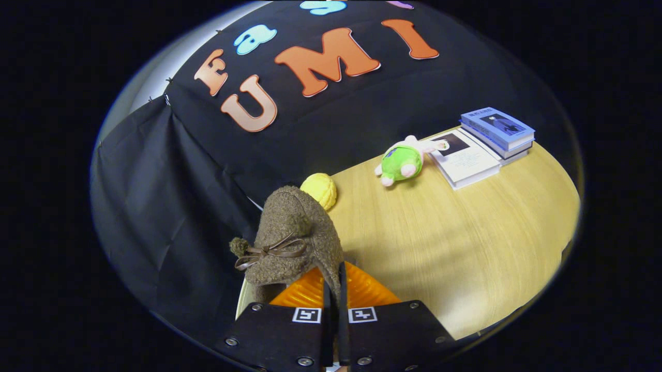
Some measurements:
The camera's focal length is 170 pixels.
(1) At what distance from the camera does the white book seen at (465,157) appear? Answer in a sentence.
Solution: The estimated depth of the white book seen at (465,157) from the camera is 36.2 centimetres.
